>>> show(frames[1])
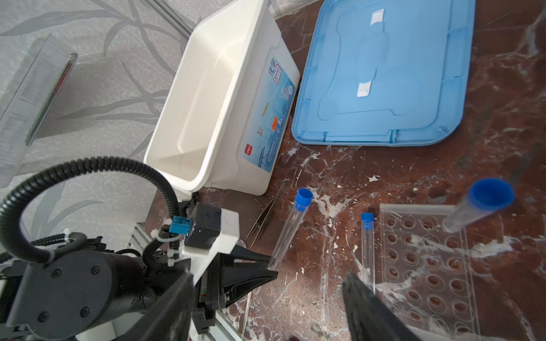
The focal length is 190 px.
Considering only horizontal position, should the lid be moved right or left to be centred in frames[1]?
left
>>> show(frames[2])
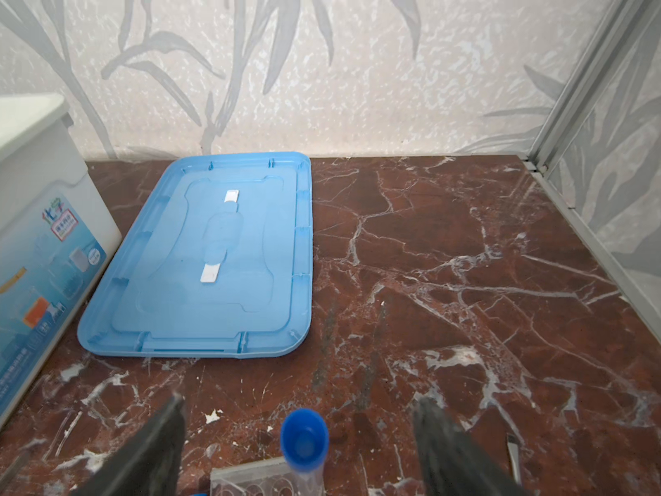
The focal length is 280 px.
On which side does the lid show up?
left
